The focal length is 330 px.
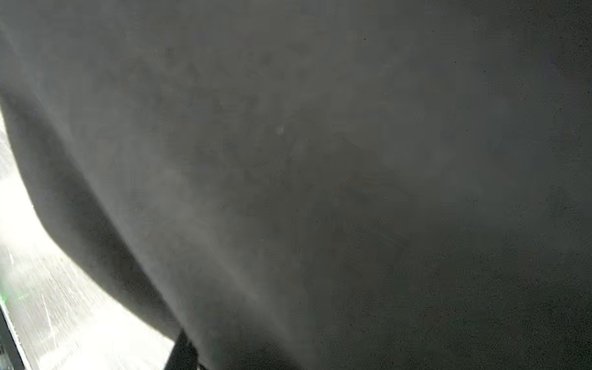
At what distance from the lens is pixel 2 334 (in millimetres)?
346

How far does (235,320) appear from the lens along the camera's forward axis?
8.8cm

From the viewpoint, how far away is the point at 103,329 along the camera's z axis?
174mm

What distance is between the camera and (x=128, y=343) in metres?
0.157

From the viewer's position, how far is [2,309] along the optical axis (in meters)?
0.368

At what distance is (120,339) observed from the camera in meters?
0.162

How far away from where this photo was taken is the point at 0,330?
348 millimetres

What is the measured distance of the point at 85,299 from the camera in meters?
0.184
